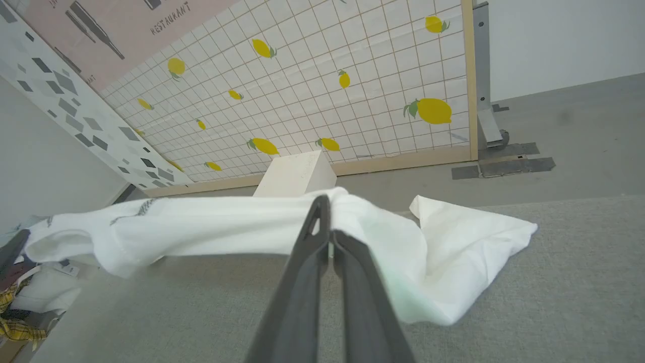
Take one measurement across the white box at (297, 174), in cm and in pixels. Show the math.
Actual span ≈ 26.3 cm
Opposite edges: (261, 180), (332, 169)
Span in pixels = √((332 − 261)² + (180 − 169)²) = 72 px
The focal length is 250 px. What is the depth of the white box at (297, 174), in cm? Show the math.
Depth = focal length × actual span / span in pixels = 250 × 26.3 / 72 = 91.3 cm
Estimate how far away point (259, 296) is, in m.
0.288
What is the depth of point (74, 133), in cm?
123.2
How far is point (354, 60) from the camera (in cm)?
62.0
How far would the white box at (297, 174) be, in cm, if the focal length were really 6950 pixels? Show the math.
Depth = focal length × actual span / span in pixels = 6950 × 26.3 / 72 = 2538.7 cm
